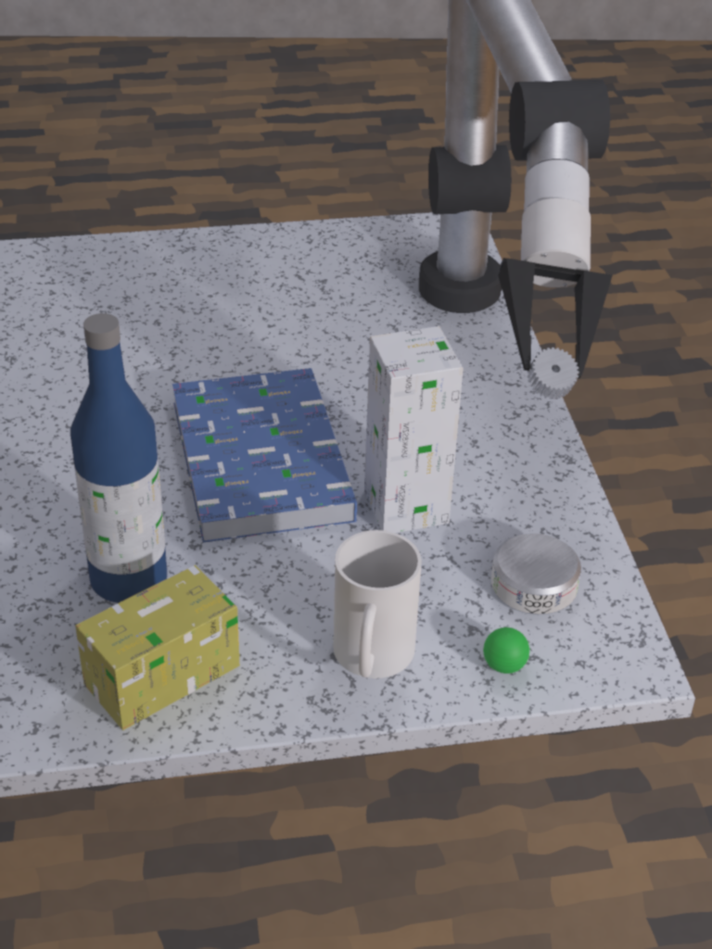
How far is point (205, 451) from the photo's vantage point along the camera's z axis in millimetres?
1532

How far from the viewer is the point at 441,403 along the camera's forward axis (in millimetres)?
1388

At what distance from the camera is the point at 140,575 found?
138.1 centimetres

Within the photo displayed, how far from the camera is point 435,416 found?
4.582 feet

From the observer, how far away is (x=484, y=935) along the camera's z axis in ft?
6.581

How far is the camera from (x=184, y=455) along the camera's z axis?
1.568 metres

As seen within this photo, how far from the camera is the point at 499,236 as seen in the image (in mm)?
3391

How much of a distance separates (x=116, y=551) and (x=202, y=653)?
137 mm

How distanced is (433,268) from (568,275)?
0.422m

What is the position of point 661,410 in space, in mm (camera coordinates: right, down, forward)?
(611, -129, 2908)

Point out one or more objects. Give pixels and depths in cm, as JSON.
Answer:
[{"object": "ball", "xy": [506, 650], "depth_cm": 131.6}, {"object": "bottle", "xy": [117, 474], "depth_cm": 129.3}]

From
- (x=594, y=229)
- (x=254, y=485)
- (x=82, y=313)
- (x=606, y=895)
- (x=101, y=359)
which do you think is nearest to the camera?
(x=101, y=359)

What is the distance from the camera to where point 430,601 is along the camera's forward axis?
1.412 m

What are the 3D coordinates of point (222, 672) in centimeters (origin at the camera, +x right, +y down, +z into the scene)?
(-12.2, 18.1, 133.1)

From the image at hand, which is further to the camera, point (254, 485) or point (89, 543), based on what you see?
point (254, 485)

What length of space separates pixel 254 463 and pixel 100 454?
0.268 m

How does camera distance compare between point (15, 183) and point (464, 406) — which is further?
point (15, 183)

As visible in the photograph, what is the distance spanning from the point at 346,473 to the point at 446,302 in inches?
14.11
